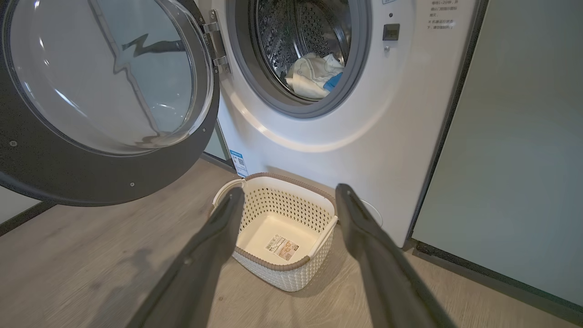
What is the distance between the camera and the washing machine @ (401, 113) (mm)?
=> 361
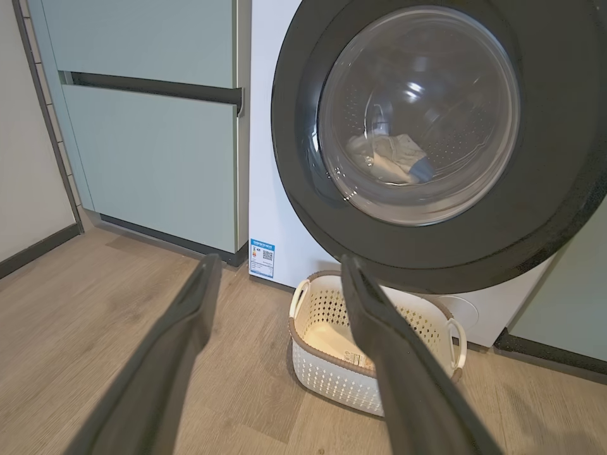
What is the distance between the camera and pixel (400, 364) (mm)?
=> 67
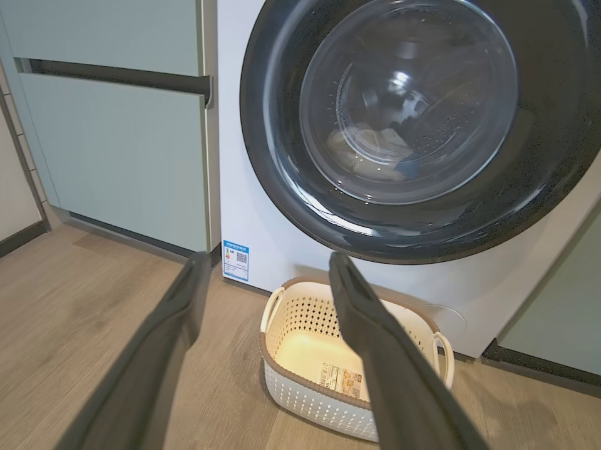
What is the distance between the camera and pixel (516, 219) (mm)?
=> 449
